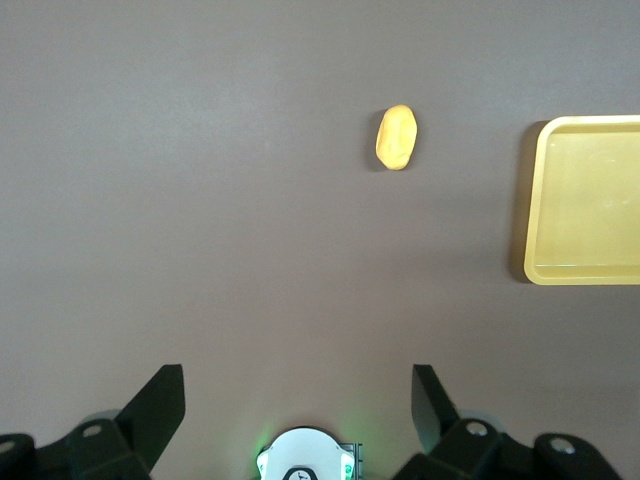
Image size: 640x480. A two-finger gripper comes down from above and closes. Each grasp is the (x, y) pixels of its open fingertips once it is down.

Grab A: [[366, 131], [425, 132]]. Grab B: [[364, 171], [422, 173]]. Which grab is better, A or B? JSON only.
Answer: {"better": "A", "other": "slips"}

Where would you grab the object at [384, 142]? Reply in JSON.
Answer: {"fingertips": [[370, 134], [418, 142]]}

